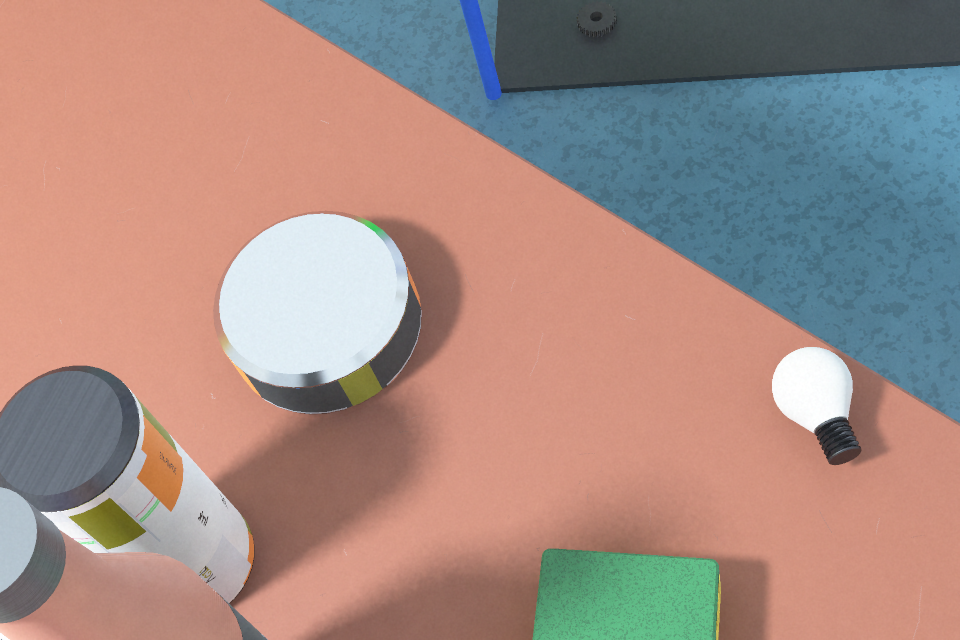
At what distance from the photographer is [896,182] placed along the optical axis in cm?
137.0

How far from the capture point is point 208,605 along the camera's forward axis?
43.3 centimetres

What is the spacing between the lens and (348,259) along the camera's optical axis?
2.005 feet

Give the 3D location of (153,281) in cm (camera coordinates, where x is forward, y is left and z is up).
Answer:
(66.6, 15.0, 1.8)

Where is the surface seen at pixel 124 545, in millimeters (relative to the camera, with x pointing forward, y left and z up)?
(504, 124, -79)

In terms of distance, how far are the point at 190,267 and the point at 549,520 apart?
211 mm

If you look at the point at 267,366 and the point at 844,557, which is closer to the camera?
the point at 844,557

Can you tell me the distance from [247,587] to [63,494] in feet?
0.443

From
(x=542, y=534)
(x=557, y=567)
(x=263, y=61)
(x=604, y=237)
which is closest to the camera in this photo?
(x=557, y=567)

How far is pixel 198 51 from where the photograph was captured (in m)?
0.728

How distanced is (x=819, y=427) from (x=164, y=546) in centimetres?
25.0

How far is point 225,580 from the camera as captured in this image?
567 mm

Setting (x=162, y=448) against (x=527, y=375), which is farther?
(x=527, y=375)

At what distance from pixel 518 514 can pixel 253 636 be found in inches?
5.68

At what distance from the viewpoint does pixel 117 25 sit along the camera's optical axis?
2.446 ft

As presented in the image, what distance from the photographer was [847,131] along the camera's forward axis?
1406 millimetres

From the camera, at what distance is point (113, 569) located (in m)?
0.402

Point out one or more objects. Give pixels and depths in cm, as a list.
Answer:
- bulb (818, 399): 55.4 cm
